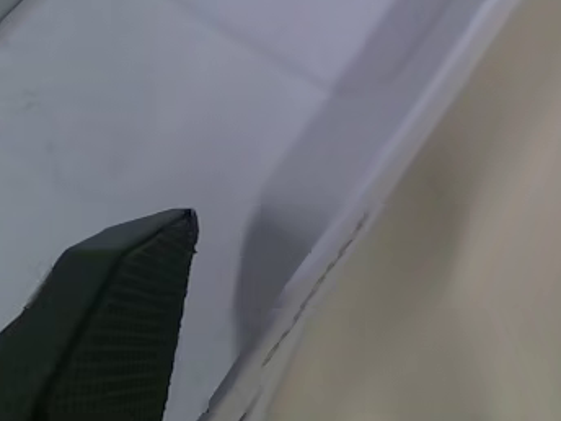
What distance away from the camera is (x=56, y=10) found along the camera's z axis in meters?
0.164

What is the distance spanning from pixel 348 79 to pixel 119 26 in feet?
0.189

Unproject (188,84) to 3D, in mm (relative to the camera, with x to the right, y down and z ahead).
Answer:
(-21, -30, 153)

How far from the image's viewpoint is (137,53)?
157 millimetres

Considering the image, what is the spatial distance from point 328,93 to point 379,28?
0.022 metres

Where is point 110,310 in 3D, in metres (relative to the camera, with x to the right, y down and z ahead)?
(-0.018, 0.011, 0.072)

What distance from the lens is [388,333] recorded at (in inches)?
5.33

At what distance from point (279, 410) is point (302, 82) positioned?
73 millimetres

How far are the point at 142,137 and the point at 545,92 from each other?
94 mm

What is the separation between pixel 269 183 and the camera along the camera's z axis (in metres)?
0.142

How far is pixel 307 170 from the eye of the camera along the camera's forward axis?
0.470 ft

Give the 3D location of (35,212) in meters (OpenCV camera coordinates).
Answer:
(-0.052, 0.000, 0.145)

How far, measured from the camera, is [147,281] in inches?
3.25

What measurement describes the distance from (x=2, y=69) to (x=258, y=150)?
66 mm

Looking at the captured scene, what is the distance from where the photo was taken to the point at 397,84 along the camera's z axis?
150mm

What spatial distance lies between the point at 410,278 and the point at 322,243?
0.021 metres

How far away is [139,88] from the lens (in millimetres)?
154

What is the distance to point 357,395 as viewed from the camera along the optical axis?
0.436ft
